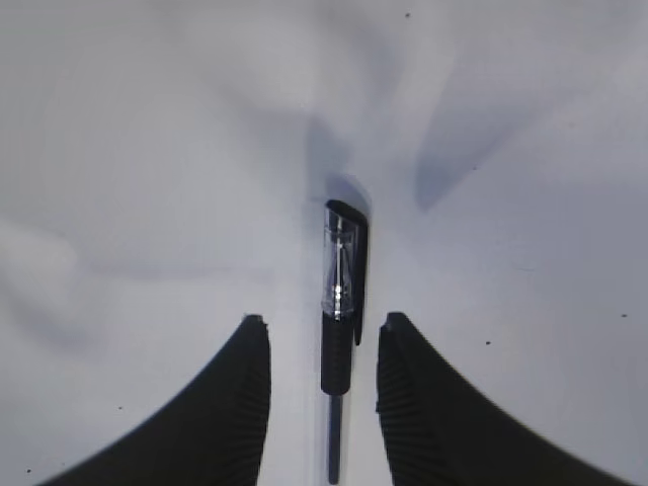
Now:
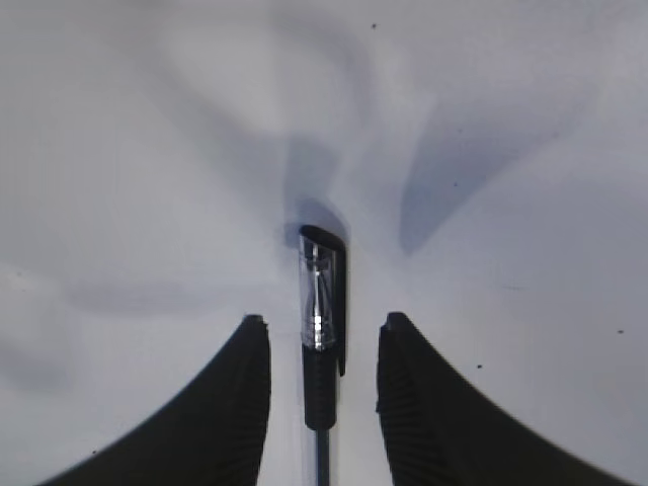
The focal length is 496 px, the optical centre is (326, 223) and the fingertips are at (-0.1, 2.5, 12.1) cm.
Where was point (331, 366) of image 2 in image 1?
[348, 334]
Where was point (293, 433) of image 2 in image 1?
[308, 398]
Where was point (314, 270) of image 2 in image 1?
[338, 242]
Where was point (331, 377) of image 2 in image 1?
[348, 344]
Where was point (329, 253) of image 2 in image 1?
[352, 227]
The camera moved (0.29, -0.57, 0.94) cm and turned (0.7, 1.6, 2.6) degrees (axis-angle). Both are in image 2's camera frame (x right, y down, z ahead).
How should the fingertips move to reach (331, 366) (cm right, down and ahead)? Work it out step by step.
Match in image 1: (348, 334)
Lens distortion: small
Corrected for the turn = (348, 334) rotated by (-0.7, -1.6, -2.6) degrees = (339, 339)
Parallax in y = 339 − 366 = -27 px
Pixels from centre = 339 − 223 = 116 px
Depth = (focal length × move down − pixels from centre × move ahead) ÷ parallax = (496 × (-0.57) − 116 × 0.94) ÷ (-27) = (-282.72 − 109.04) ÷ (-27) = -391.76 ÷ (-27) = 14.5 cm
Right of the camera = (x − centre x) × depth ÷ focal length = (331 − 326) × 14.5 ÷ 496 = 0.1 cm
Down from the camera = (y − centre y) × depth ÷ focal length = (366 − 223) × 14.5 ÷ 496 = 4.2 cm
Offset = (right, down, depth) − fingertips = (0.1, 4.2, 14.5) − (-0.1, 2.5, 12.1) = (0.2, 1.7, 2.4) cm
Would the fingertips close on that exact spot? no
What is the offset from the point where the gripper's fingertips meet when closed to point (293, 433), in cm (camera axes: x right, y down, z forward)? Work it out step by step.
Match in image 1: (308, 398)
Lens distortion: small
Corrected for the turn = (308, 398) rotated by (-0.7, -1.6, -2.6) degrees = (302, 406)
Parallax in y = 406 − 433 = -27 px
Pixels from centre = 406 − 223 = 183 px
Depth = (focal length × move down − pixels from centre × move ahead) ÷ parallax = (496 × (-0.57) − 183 × 0.94) ÷ (-27) = (-282.72 − 172.02) ÷ (-27) = -454.74 ÷ (-27) = 16.8 cm
Right of the camera = (x − centre x) × depth ÷ focal length = (293 − 326) × 16.8 ÷ 496 = -1.1 cm
Down from the camera = (y − centre y) × depth ÷ focal length = (433 − 223) × 16.8 ÷ 496 = 7.1 cm
Offset = (right, down, depth) − fingertips = (-1.1, 7.1, 16.8) − (-0.1, 2.5, 12.1) = (-1.0, 4.6, 4.7) cm
Would the fingertips close on that exact spot? no
